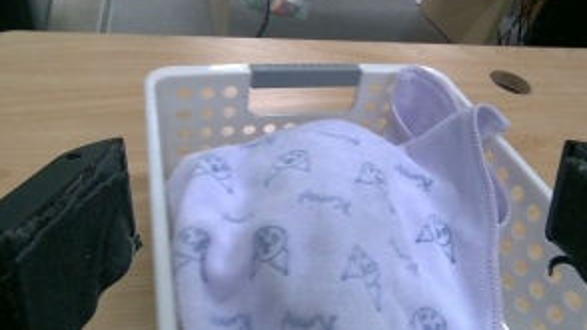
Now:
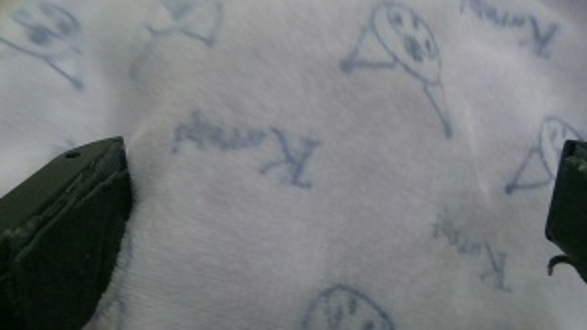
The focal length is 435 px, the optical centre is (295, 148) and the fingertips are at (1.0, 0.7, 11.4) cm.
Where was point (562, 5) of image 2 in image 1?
[434, 172]
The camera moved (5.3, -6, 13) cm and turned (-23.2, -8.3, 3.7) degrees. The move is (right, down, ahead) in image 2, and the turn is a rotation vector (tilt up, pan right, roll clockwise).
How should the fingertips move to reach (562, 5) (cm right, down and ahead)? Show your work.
Match in image 1: (434, 172)
Lens distortion: small
Corrected for the turn = (434, 172) rotated by (23.2, 8.3, -3.7) degrees = (516, -28)
Parallax in x = 516 − 562 = -46 px
Pixels from centre = 516 − 295 = 221 px
Depth = (focal length × move right − pixels from centre × move ahead) ÷ parallax = (435 × 5.3 − 221 × 13) ÷ (-46) = (2305.5 − 2873) ÷ (-46) = -567.5 ÷ (-46) = 12.3 cm
Right of the camera = (x − centre x) × depth ÷ focal length = (562 − 295) × 12.3 ÷ 435 = 7.5 cm
Down from the camera = (y − centre y) × depth ÷ focal length = (5 − 148) × 12.3 ÷ 435 = -4.0 cm
Offset = (right, down, depth) − fingertips = (7.5, -4.0, 12.3) − (1.0, 0.7, 11.4) = (6.5, -4.7, 0.9) cm
If I closed now, would that point be between the fingertips? no
